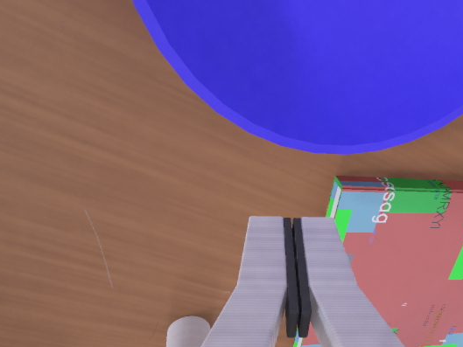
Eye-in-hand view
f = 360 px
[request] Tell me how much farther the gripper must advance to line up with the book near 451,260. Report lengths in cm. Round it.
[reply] Along the tool axis, the book near 451,260 sits beyond the tool tip by 4 cm.
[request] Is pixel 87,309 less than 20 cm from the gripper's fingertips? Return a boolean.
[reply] true
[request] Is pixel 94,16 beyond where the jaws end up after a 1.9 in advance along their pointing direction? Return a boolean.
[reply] false
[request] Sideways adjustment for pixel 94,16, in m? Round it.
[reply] The lateral offset of pixel 94,16 from the gripper fingertips is 0.06 m left.
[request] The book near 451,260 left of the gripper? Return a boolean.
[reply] false
